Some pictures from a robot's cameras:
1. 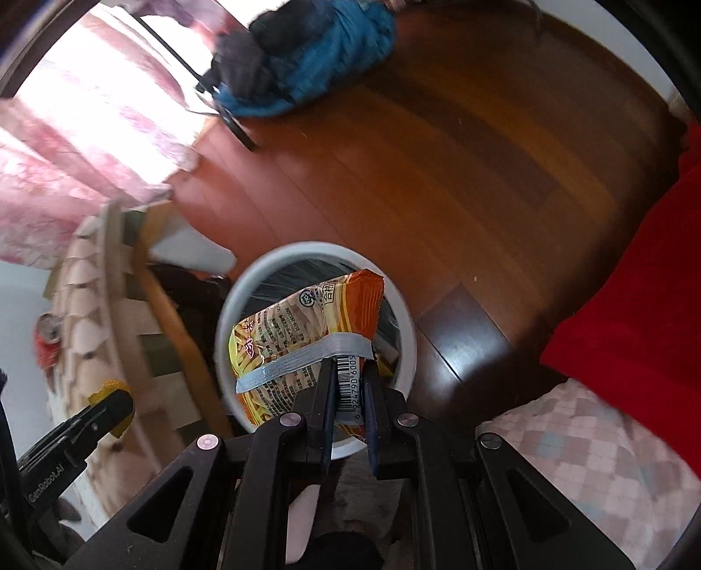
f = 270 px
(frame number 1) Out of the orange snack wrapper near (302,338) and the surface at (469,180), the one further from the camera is the surface at (469,180).
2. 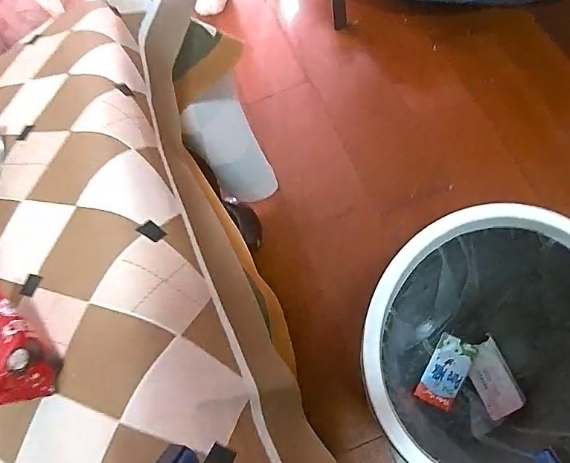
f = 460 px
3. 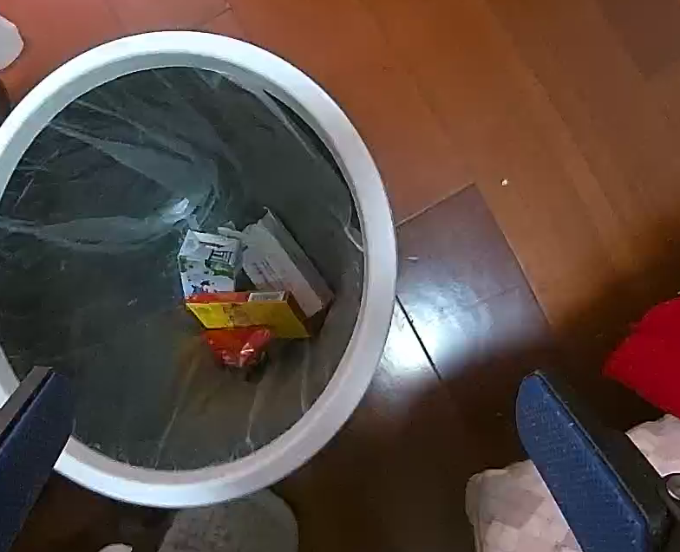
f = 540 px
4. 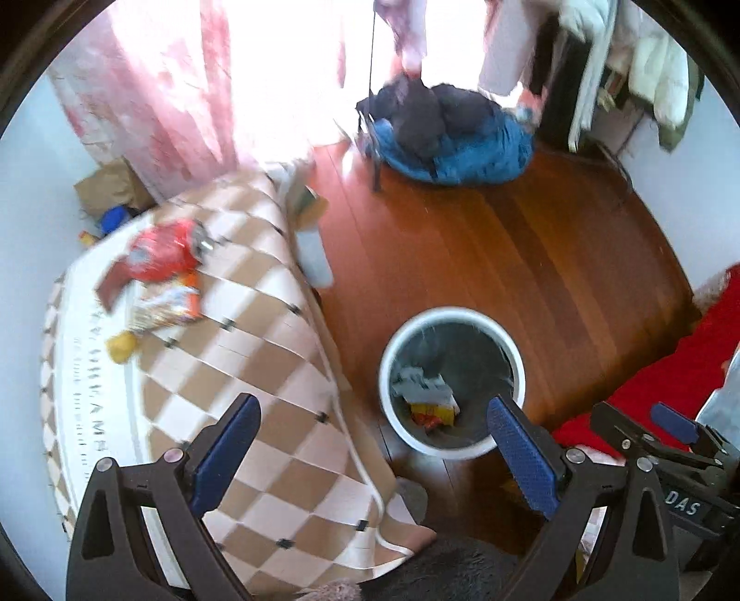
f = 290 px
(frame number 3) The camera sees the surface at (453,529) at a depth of 20.4 inches.
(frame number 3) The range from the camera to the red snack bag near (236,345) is 18.1 inches.
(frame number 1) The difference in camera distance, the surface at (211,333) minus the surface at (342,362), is 19.7 inches.
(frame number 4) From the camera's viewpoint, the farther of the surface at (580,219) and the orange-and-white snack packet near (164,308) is the surface at (580,219).
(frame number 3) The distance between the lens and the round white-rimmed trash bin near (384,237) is 9.7 inches.
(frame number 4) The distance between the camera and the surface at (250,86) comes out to 23.3 inches.
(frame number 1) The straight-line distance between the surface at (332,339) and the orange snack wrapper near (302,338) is 0.5 inches.
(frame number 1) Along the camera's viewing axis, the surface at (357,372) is 4.3 inches out.
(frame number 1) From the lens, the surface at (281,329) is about 4.8 inches away.
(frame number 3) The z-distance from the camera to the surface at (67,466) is 9.9 inches.
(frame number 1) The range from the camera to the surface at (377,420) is 3.1 inches.
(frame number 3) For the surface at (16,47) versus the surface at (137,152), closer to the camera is the surface at (137,152).
